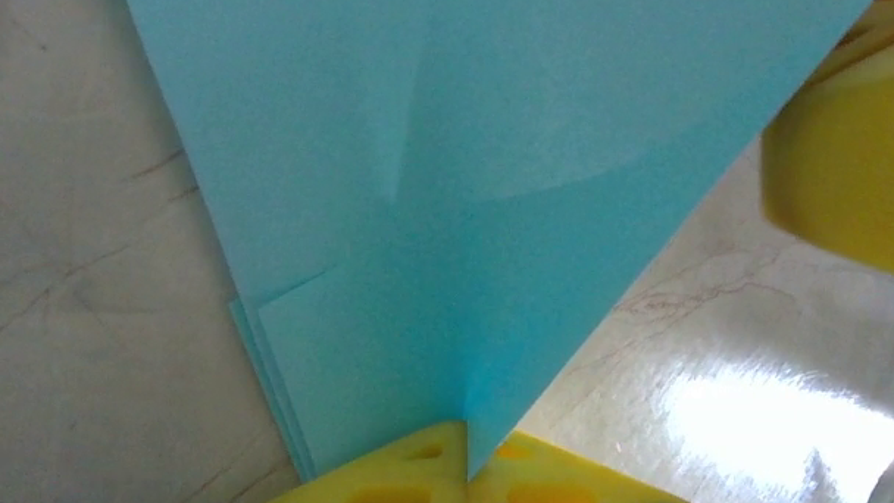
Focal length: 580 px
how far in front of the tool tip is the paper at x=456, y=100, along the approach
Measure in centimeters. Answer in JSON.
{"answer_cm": 2.6}

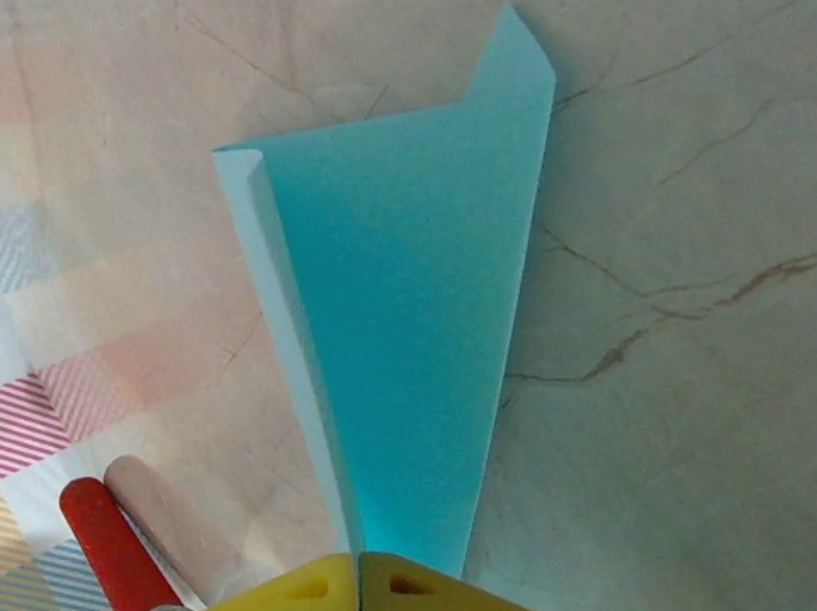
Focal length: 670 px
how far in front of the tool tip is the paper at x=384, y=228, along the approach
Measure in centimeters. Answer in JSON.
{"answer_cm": 2.6}

